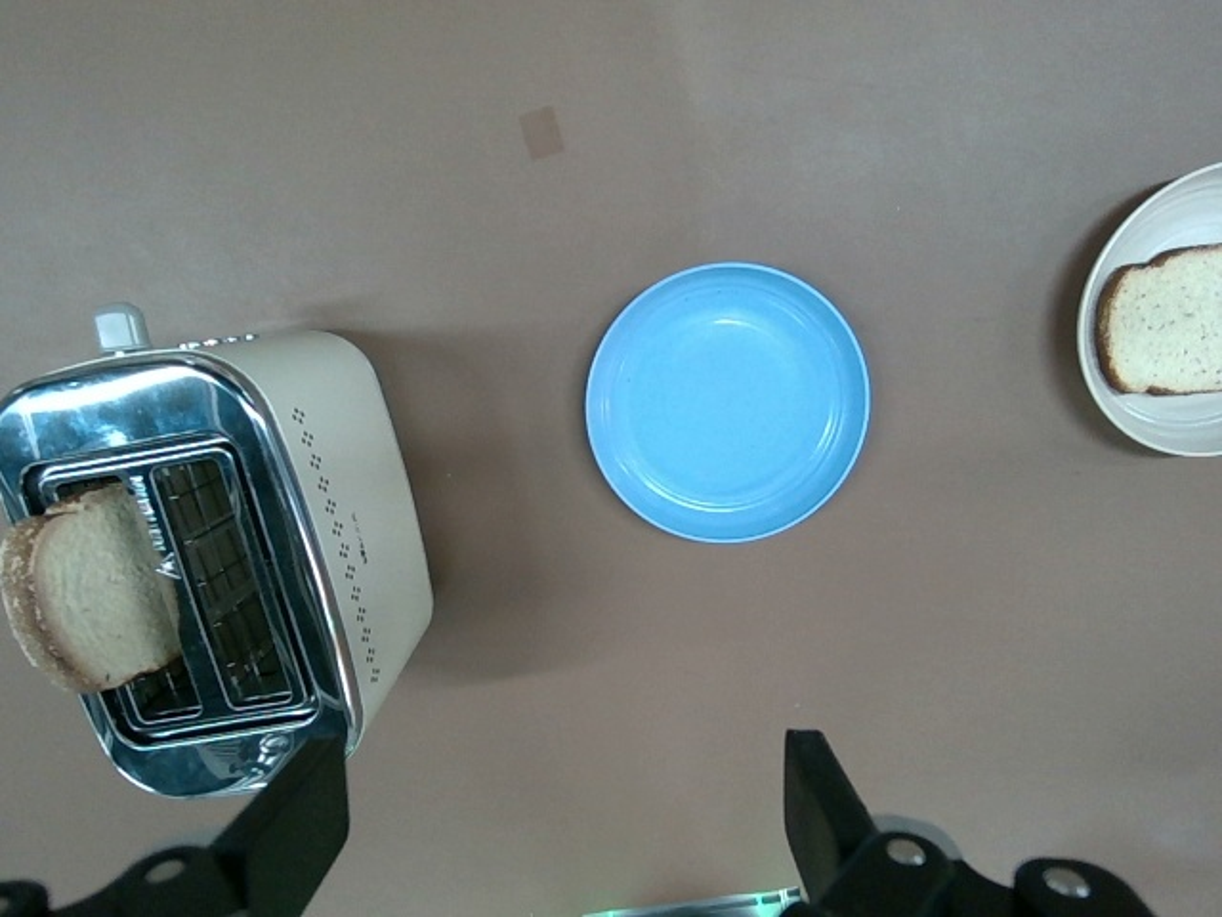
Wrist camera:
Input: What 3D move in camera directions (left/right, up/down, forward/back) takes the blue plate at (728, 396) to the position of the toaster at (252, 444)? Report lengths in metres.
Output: left 0.263; down 0.040; back 0.167
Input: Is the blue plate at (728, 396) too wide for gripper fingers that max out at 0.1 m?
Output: Yes.
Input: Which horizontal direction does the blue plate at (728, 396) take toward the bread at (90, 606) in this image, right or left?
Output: left
